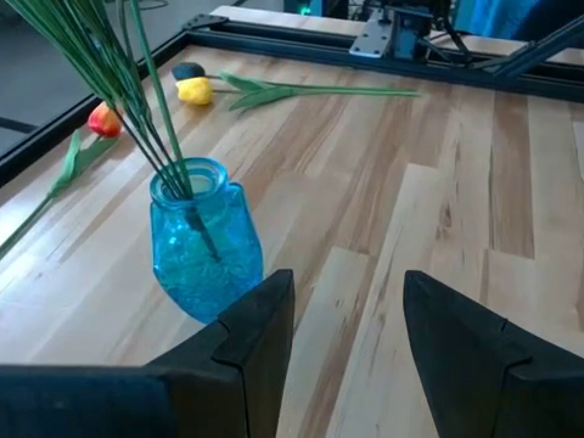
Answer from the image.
Operator: Tell me the depth offset from the spot at <323, 324> to the spot at <222, 142>. Use millimetres. Reply in plain English.
Robot: It's 177 millimetres farther away.
Operator: How far away does the spot at <264, 399> sit from the point where this was shot? Use millimetres. Reply in plain English.
Robot: It's roughly 71 millimetres from the lens.
Operator: How far away does the spot at <456, 400> sit from the point where this was shot? Use millimetres. Reply in plain English.
Robot: 74 millimetres from the camera.
Operator: For this image, determine the depth of the spot at <484, 101>. Use millimetres. Reply in plain English.
Robot: That's 527 millimetres.
Operator: What's the camera's distance to the spot at <128, 173>? Use millimetres. Reply in plain English.
Robot: The depth is 453 millimetres.
